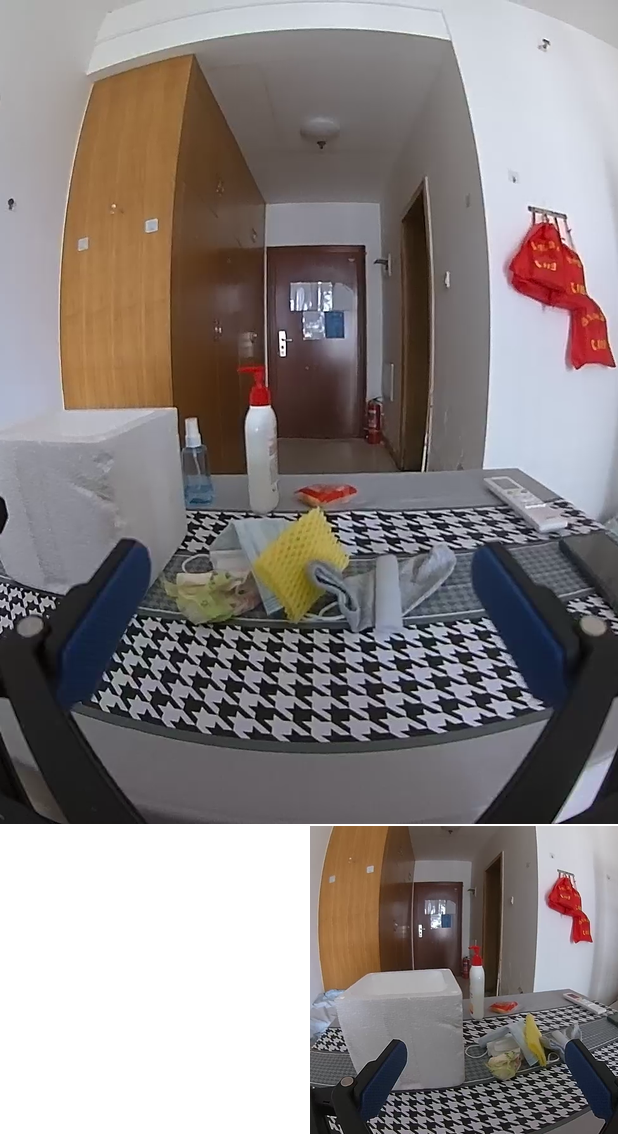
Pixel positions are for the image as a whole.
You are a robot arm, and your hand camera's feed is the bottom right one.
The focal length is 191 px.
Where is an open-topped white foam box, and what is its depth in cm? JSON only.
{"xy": [400, 1025], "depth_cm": 22.5}
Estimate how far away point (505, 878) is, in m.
1.984
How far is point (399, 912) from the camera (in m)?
2.106
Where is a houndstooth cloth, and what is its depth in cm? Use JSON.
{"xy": [484, 1117], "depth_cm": 22.0}
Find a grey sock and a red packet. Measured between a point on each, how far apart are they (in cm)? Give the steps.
Grey sock: at (564, 1035), depth ≈ 42.1 cm
Red packet: at (504, 1006), depth ≈ 56.3 cm
Gap across the image ≈ 14.6 cm
Depth gap = 56.3 - 42.1 = 14.2 cm
Distance = sqrt(gap across the image^2 + depth gap^2) = sqrt(14.6^2 + 14.2^2) = 20.4 cm
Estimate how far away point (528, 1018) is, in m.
0.389
